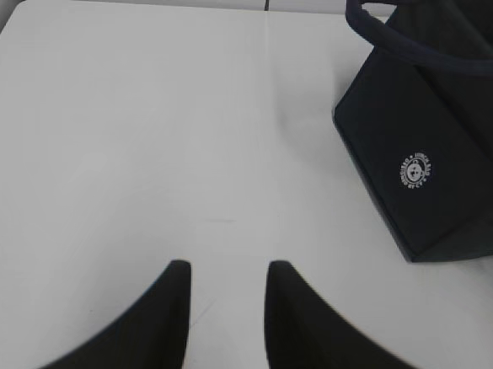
What's the left-right separation from the fingertips to the bag at pixel (413, 117)?
A: left: 17 cm
B: right: 17 cm
B
How far forward, along the gripper's axis, is the bag at pixel (413, 117) from the tips of the jaws?
A: 64 cm
B: 18 cm
C: 27 cm
D: 42 cm
C
